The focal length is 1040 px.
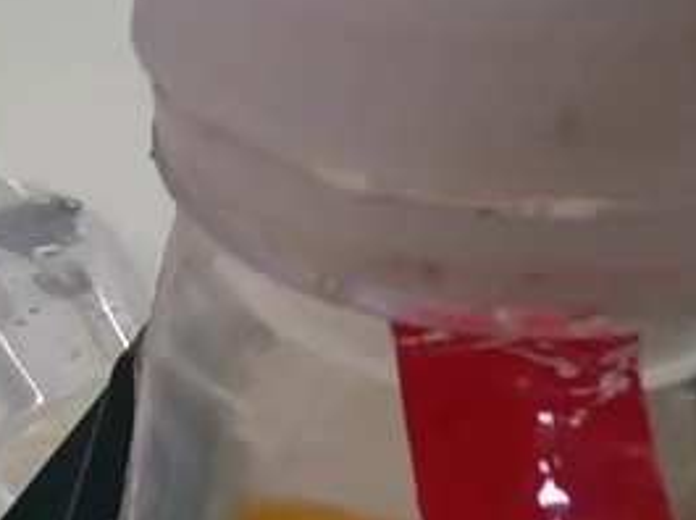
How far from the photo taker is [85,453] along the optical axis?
0.231 feet

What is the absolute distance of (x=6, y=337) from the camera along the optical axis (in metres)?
0.189

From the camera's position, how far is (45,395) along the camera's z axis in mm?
179

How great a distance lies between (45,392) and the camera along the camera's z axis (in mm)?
180
